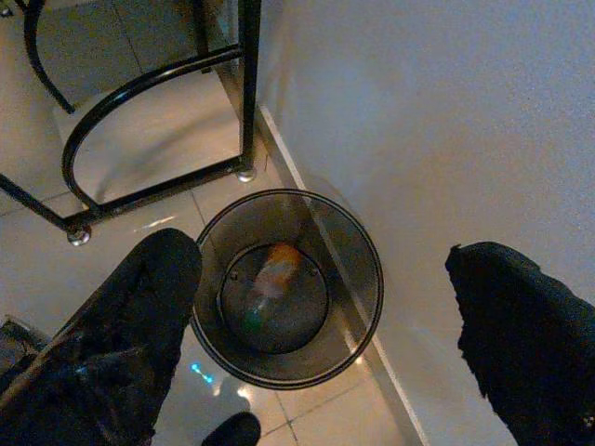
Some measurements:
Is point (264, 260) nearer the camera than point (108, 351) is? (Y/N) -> N
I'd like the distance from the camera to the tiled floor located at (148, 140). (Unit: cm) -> 71.5 cm
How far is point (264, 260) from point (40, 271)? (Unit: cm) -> 39.9 cm
